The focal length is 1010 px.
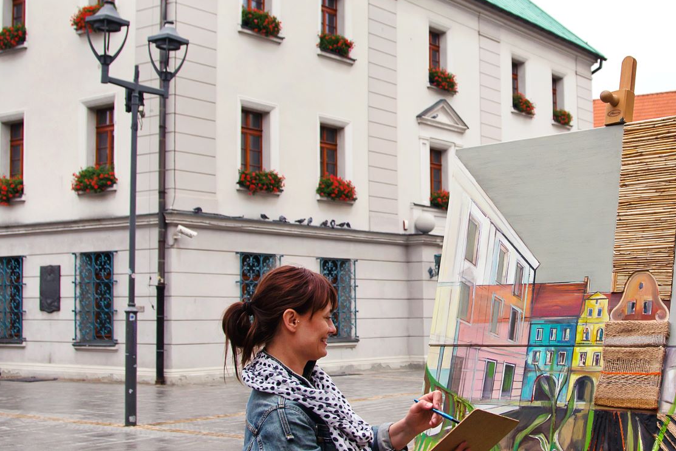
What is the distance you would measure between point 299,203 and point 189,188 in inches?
129

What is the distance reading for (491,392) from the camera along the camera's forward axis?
386cm

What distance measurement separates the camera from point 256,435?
279 cm

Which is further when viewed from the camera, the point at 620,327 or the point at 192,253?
the point at 192,253

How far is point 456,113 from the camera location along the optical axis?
28.7 m

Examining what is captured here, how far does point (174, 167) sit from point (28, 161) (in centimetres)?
446

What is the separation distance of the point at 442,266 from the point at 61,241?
19.3 meters

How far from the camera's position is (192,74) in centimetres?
2174

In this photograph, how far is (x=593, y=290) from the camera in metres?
3.82

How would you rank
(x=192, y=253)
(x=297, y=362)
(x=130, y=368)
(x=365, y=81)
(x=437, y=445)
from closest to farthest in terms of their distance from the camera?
(x=437, y=445) < (x=297, y=362) < (x=130, y=368) < (x=192, y=253) < (x=365, y=81)

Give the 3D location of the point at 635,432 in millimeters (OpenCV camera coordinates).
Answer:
(1041, 727, 3463)

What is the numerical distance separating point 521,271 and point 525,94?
29.0 meters

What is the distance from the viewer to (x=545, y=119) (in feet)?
108

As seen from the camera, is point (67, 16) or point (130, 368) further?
point (67, 16)

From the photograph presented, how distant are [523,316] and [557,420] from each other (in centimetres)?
47

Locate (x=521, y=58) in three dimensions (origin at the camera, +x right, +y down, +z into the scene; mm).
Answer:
(5955, -5421, 32047)

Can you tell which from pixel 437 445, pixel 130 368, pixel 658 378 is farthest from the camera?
pixel 130 368

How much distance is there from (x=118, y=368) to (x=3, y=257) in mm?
4699

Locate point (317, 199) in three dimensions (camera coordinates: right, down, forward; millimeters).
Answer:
(-448, -626, 24272)

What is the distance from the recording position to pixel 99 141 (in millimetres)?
22742

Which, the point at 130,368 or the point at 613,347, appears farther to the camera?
the point at 130,368

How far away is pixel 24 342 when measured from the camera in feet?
76.5

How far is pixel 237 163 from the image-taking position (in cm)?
2247
